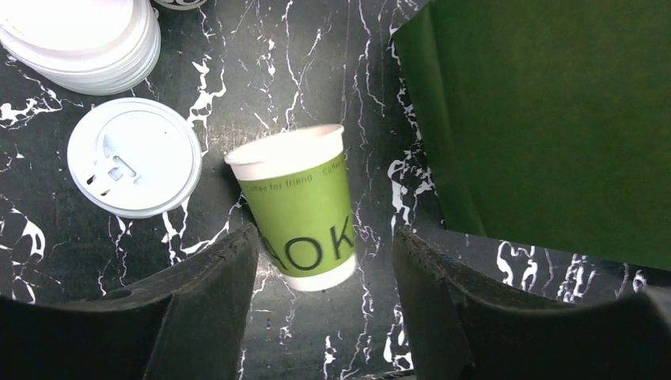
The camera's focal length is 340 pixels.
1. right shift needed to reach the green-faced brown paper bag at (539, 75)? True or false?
true
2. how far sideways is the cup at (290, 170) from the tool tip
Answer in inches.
left: 0.9 in
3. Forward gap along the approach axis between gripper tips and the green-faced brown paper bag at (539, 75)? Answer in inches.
4.1 in
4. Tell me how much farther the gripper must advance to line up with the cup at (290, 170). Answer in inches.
2.6 in
